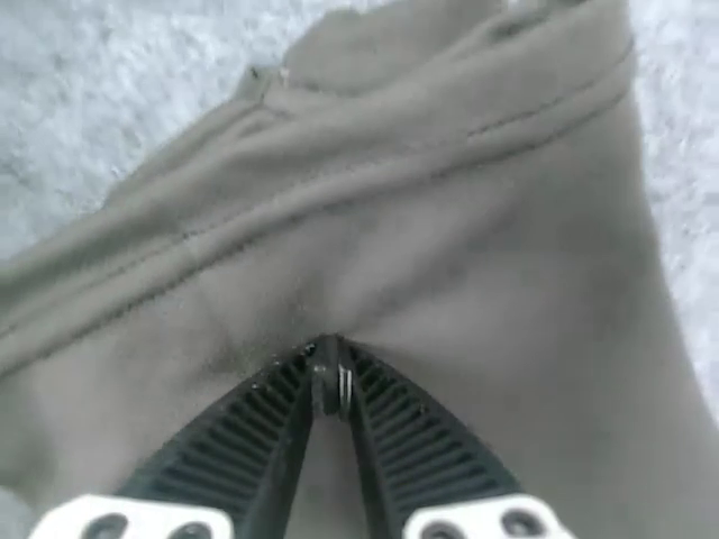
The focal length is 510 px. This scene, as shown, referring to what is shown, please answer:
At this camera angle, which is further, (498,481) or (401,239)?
(401,239)

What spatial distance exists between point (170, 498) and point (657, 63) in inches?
6.19

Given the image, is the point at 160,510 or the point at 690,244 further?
the point at 690,244

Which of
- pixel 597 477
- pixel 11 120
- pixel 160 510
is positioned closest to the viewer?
pixel 160 510

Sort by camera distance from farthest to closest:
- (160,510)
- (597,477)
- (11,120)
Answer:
(597,477), (11,120), (160,510)

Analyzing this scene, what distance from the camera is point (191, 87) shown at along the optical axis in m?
0.125

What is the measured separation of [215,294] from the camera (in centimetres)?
12.7

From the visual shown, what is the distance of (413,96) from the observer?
0.123 m

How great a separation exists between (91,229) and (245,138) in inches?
1.67

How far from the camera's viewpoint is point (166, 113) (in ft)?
0.409

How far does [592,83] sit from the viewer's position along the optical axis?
127 mm

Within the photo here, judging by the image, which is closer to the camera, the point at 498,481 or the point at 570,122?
the point at 498,481

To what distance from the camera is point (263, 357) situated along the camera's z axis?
13.2cm

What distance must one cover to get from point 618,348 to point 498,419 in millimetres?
39

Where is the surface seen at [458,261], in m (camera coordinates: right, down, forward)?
(0.023, -0.002, 0.131)

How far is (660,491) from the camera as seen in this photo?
5.91 inches

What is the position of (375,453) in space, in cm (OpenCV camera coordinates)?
(0.1, 3.4, 9.3)

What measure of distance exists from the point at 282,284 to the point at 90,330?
0.156 feet

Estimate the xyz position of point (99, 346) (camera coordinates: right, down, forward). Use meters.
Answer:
(-0.067, 0.019, 0.126)

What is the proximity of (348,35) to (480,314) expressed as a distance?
0.078 meters

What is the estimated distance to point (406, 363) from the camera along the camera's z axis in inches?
5.27

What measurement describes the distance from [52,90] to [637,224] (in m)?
0.152

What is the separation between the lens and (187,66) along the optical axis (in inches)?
4.88
